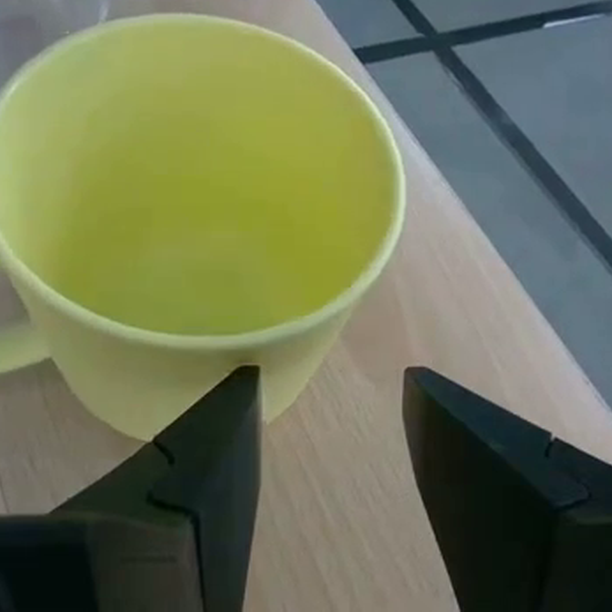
Which way to the yellow mug at (186, 217) from the tool tip, left or right?
Answer: left
Tell me whether the jaws would still fall short of the yellow mug at (186, 217) once pushed 4.3 cm along their axis. Return a boolean.
Answer: True
In this wrist-cam shot, should you move up or down to point straight at the yellow mug at (186, 217)?
Answer: up
